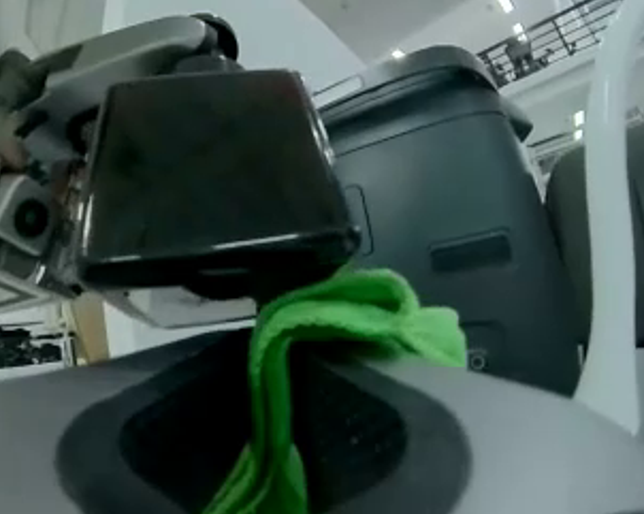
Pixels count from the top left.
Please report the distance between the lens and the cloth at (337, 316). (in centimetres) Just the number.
9.6
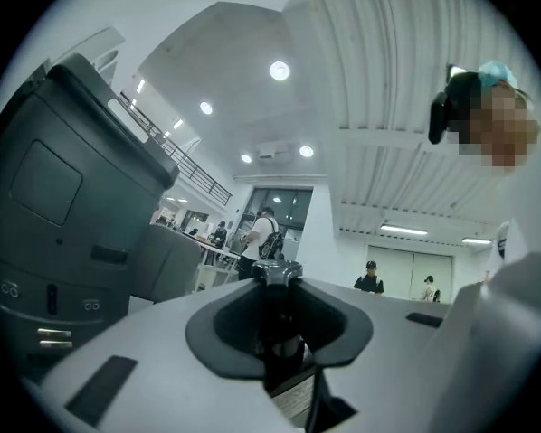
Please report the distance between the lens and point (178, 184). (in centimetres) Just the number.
448.3
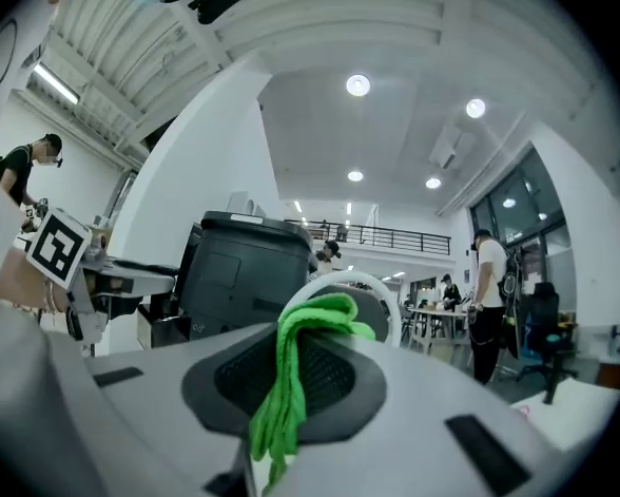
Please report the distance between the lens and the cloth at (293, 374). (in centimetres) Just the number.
9.4
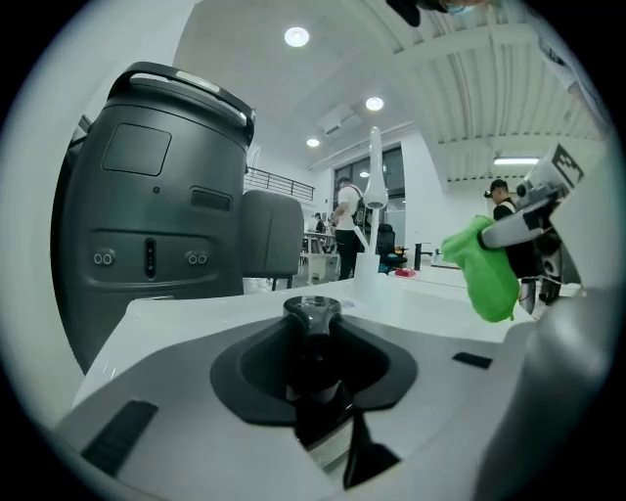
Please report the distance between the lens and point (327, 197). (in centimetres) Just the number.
616.0
